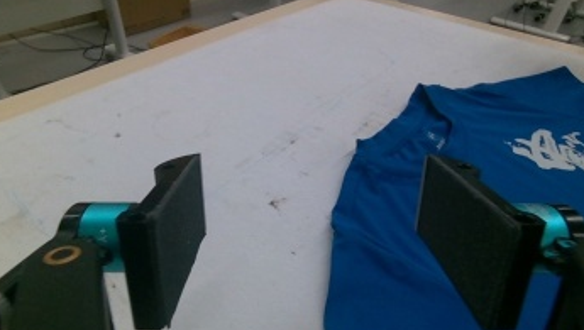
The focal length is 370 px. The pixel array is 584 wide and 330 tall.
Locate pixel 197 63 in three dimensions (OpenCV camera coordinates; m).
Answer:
(-0.111, -0.118, 0.427)

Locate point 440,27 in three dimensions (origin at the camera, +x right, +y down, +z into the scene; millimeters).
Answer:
(225, -207, 569)

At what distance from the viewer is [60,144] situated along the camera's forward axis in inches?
11.70

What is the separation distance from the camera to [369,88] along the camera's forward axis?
40.2 centimetres

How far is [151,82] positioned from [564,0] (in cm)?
290.7

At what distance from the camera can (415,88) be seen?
14.62 inches

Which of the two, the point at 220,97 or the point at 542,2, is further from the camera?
the point at 542,2

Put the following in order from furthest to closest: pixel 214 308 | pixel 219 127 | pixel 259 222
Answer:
pixel 219 127, pixel 259 222, pixel 214 308

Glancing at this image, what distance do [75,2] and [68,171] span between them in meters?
1.660

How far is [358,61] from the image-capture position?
0.454 metres

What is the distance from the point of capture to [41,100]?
34.9 cm

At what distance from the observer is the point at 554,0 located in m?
2.654

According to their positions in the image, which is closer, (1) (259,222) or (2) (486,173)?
(1) (259,222)

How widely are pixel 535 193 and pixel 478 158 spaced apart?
4.9cm

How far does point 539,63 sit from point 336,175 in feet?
1.223

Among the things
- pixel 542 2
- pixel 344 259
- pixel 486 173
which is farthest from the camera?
pixel 542 2

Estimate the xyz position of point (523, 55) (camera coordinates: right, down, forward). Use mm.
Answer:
(309, -147, 503)

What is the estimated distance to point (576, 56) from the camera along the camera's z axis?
0.511 metres

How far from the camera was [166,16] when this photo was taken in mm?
2321

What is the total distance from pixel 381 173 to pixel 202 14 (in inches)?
99.15

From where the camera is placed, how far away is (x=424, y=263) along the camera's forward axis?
8.82 inches

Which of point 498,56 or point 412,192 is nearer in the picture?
point 412,192

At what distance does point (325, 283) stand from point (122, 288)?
116 mm
